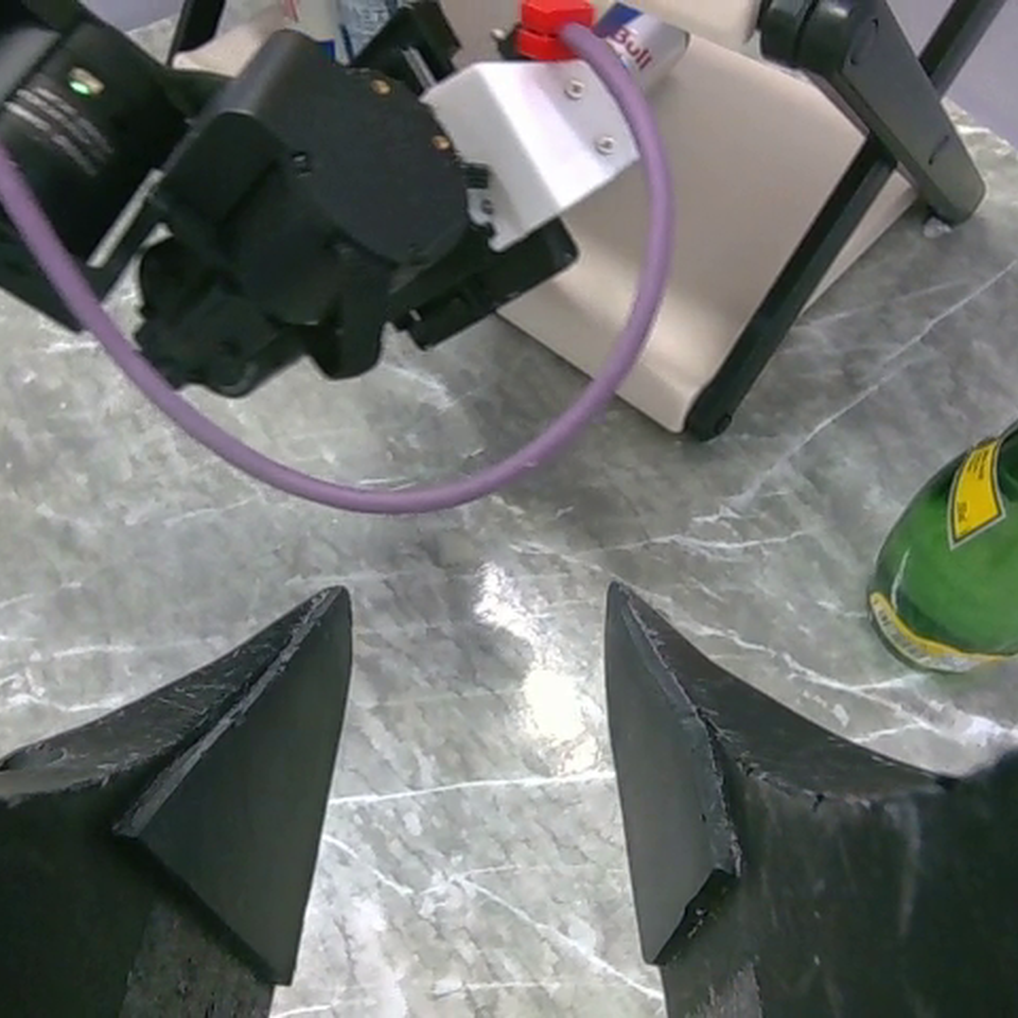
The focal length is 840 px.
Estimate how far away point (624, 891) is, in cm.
32.8
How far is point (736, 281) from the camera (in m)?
0.445
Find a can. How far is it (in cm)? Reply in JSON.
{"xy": [650, 47], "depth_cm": 48.4}
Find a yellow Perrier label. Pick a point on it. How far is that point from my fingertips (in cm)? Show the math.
Where the fingertips would meet: at (473, 608), depth ~ 14.9 cm
Yellow Perrier label: at (976, 493), depth ~ 27.7 cm
Ahead = object depth - fingertip depth = 27.7 - 14.9 = 12.8 cm
Right of the fingertips ~ 16.4 cm
Down from the fingertips ~ -2.2 cm
Straight-line distance = sqrt(ahead**2 + right**2 + down**2) = sqrt(12.8**2 + 16.4**2 + (-2.2)**2) = 20.9 cm
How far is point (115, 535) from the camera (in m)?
0.429
